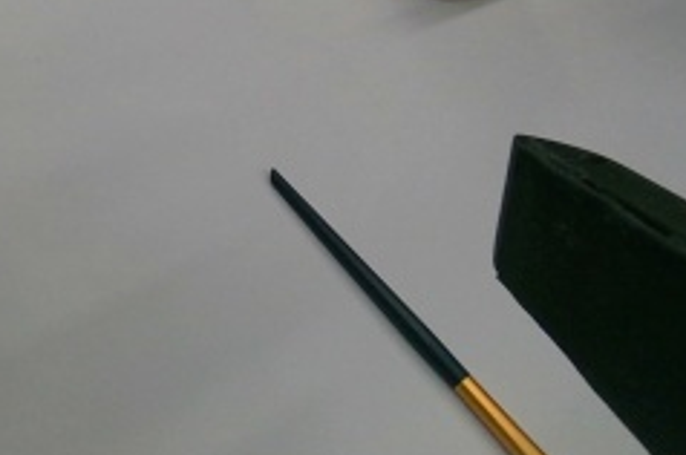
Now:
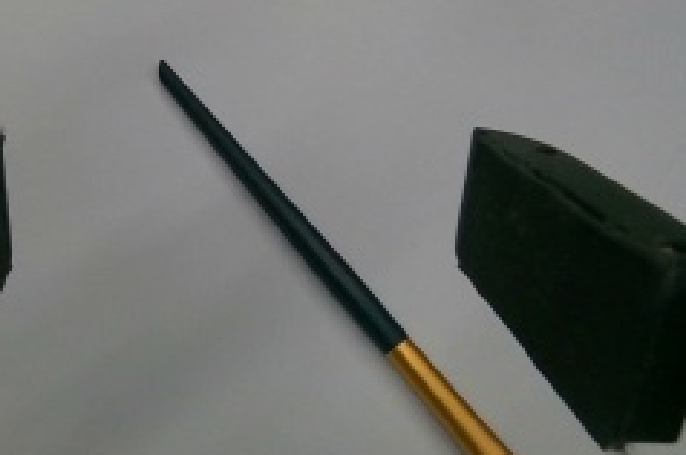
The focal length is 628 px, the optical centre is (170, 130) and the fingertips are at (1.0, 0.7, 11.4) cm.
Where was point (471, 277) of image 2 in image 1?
[512, 289]
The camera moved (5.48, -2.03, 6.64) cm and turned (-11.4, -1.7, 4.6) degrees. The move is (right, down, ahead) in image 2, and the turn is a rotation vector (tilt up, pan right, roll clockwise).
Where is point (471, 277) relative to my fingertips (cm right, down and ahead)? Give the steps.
Same point in image 1: (512, 289)
Lens distortion: small
Without the rotation = (512, 289) rotated by (11.4, 1.7, -4.6) degrees = (534, 134)
Shift in y = 134 - 277 = -143 px
Pixels from centre = 134 - 130 = 4 px
Depth = (focal length * move down - pixels from centre * move ahead) / shift = (628 * (-2.03) - 4 * 6.64) / (-143) = (-1274.84 - 26.56) / (-143) = -1301.4 / (-143) = 9.1 cm
Right of the camera = (x - centre x) * depth / focal length = (471 - 170) * 9.1 / 628 = 4.4 cm
Down from the camera = (y - centre y) * depth / focal length = (277 - 130) * 9.1 / 628 = 2.1 cm
From the fingertips = (right, down, depth) - fingertips = (4.4, 2.1, 9.1) - (1.0, 0.7, 11.4) = (3.4, 1.4, -2.3) cm
Between the fingers? maybe
